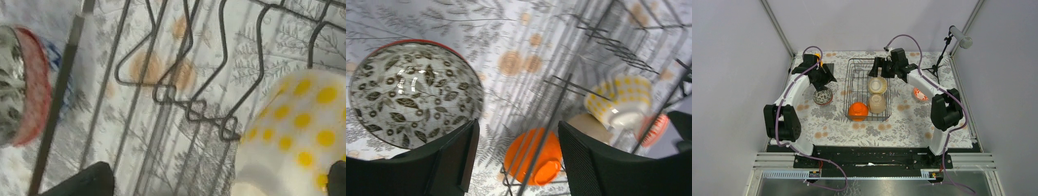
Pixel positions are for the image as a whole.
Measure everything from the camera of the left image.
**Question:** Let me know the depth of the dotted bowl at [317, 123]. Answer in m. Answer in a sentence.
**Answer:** The estimated depth of the dotted bowl at [317, 123] from the camera is 0.181 m.

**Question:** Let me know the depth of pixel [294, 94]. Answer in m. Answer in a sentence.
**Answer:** The estimated depth of pixel [294, 94] from the camera is 0.201 m.

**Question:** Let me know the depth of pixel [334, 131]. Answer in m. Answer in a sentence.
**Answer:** The estimated depth of pixel [334, 131] from the camera is 0.176 m.

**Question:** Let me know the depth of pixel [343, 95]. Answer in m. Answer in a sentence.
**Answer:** The estimated depth of pixel [343, 95] from the camera is 0.183 m.

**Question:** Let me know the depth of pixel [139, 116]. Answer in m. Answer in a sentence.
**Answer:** The estimated depth of pixel [139, 116] from the camera is 0.402 m.

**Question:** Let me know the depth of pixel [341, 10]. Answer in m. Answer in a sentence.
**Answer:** The estimated depth of pixel [341, 10] from the camera is 0.279 m.

